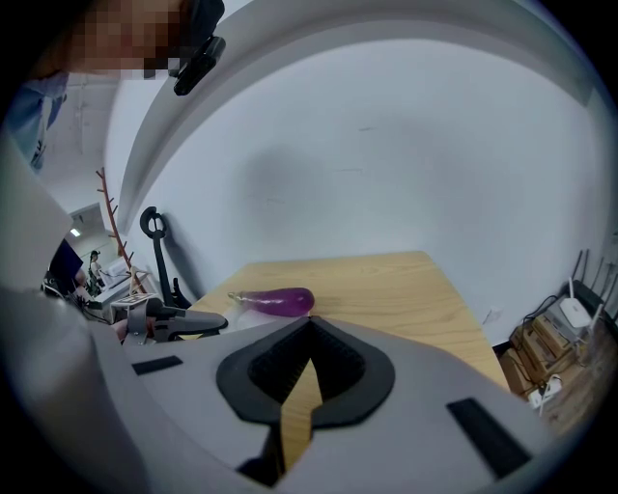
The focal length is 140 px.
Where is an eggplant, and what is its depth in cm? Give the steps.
Position in the image: (276, 301)
Edge pixels: (271, 290), (271, 315)
Span in the image = 315 − 290 = 25 px
Physical span ≈ 4.1 cm
Depth = focal length × physical span ÷ span in the image = 140 × 4.1 ÷ 25 = 23.0 cm
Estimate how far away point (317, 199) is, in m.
0.385
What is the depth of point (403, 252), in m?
0.363
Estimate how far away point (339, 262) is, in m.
0.390
